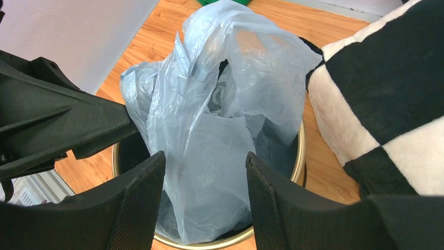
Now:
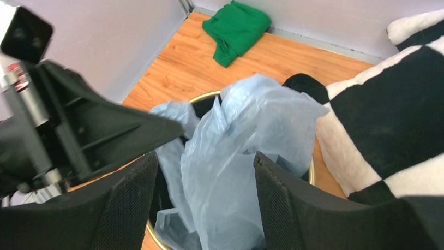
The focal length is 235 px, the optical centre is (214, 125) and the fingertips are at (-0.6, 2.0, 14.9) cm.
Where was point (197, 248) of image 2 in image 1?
[176, 224]
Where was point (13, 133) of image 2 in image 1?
out of view
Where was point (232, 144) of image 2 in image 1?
[202, 89]
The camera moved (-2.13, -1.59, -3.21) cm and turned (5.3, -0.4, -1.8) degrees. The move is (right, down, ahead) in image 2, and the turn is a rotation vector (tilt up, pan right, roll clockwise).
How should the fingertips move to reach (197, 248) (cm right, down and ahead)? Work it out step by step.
In image 1: (176, 224)
Lens distortion: small
Corrected for the turn = (176, 224) rotated by (-5.3, 0.4, 1.8) degrees = (172, 249)
Parallax in x = 172 - 197 = -25 px
Pixels from centre = 172 - 214 = -42 px
Depth = (focal length * move right - pixels from centre * move ahead) / parallax = (235 * (-2.13) - (-42) * (-3.21)) / (-25) = (-500.55 - 134.82) / (-25) = -635.37 / (-25) = 25.4 cm
Right of the camera = (x - centre x) * depth / focal length = (197 - 214) * 25.4 / 235 = -1.8 cm
Down from the camera = (y - centre y) * depth / focal length = (248 - 125) * 25.4 / 235 = 13.3 cm
From the fingertips = (right, down, depth) - fingertips = (-1.8, 13.3, 25.4) - (-0.6, 2.0, 14.9) = (-1.2, 11.3, 10.5) cm
Is that point where the fingertips would close? no
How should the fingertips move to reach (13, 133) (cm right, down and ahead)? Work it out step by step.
In image 1: out of view, so can't triangulate
Depth ~ 17.4 cm
Right of the camera = (x - centre x) * depth / focal length = (13 - 214) * 17.4 / 235 = -14.9 cm
Down from the camera = (y - centre y) * depth / focal length = (133 - 125) * 17.4 / 235 = 0.6 cm
From the fingertips = (right, down, depth) - fingertips = (-14.9, 0.6, 17.4) - (-0.6, 2.0, 14.9) = (-14.3, -1.4, 2.5) cm
Is that point where the fingertips would close? no
